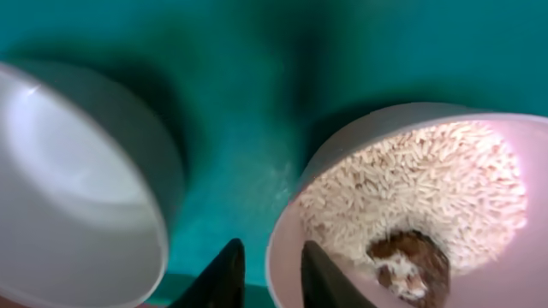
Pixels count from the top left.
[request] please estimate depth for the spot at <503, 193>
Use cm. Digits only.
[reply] 11.0
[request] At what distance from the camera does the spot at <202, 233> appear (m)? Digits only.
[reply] 0.162
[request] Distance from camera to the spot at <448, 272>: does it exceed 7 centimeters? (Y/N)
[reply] Y
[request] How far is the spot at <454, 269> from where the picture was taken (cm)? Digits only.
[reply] 12.7
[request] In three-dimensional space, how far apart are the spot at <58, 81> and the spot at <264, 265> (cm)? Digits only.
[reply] 13.8
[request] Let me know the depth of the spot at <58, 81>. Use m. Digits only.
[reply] 0.091
